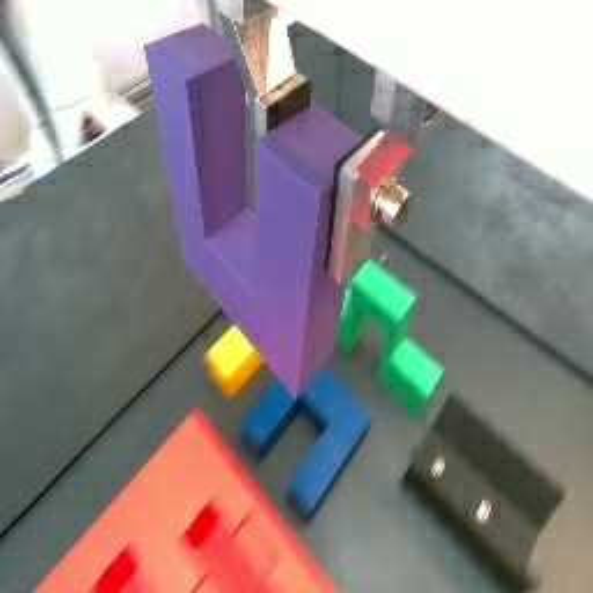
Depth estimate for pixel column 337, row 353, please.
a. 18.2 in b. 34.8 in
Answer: a. 18.2 in
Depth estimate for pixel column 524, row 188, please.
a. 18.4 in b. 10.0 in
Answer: a. 18.4 in
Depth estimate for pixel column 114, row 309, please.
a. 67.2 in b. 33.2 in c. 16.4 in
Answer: c. 16.4 in
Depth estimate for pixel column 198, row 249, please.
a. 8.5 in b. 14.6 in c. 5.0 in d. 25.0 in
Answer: a. 8.5 in
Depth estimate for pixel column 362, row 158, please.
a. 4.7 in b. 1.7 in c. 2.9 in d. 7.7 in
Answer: a. 4.7 in
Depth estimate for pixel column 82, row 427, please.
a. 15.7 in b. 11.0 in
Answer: a. 15.7 in
